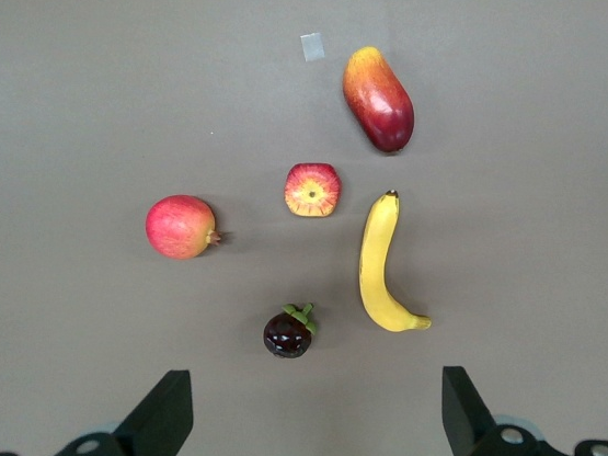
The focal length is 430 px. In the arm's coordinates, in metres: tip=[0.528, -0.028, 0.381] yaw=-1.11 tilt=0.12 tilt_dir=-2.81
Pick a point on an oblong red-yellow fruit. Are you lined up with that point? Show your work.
Oblong red-yellow fruit: at (378, 100)
Spot straight below the gripper: (342, 204)
Gap right in the picture: about 0.043 m
Gap up in the picture: about 0.125 m
Picture right, in the arm's axes = (cos(yaw), sin(yaw)) = (cos(-1.11), sin(-1.11)) = (0.445, -0.896)
Picture up, in the arm's axes = (-sin(yaw), cos(yaw)) = (0.896, 0.445)
Move = gap right * picture right + gap up * picture up = 0.043 * (0.445, -0.896) + 0.125 * (0.896, 0.445) = (0.131, 0.017) m
Target = tip + move = (0.528, -0.028) + (0.131, 0.017) = (0.659, -0.011) m
Distance to move = sqrt(0.131^2 + 0.017^2) = 0.132 m
Lined up (within 0.02 m)? 0.132 >= 0.02, so no
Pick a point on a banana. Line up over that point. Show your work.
Banana: at (382, 308)
Spot straight below the gripper: (342, 204)
Gap right in the picture: about 0.048 m
Gap up in the picture: about -0.128 m
Picture right, in the arm's axes = (cos(yaw), sin(yaw)) = (cos(-1.11), sin(-1.11)) = (0.445, -0.896)
Picture up, in the arm's axes = (-sin(yaw), cos(yaw)) = (0.896, 0.445)
Move = gap right * picture right + gap up * picture up = 0.048 * (0.445, -0.896) + (-0.128) * (0.896, 0.445) = (-0.093, -0.100) m
Target = tip + move = (0.528, -0.028) + (-0.093, -0.100) = (0.435, -0.128) m
Distance to move = sqrt((-0.093)^2 + (-0.100)^2) = 0.137 m
Already lined up (within 0.02 m)? 0.137 >= 0.02, so no
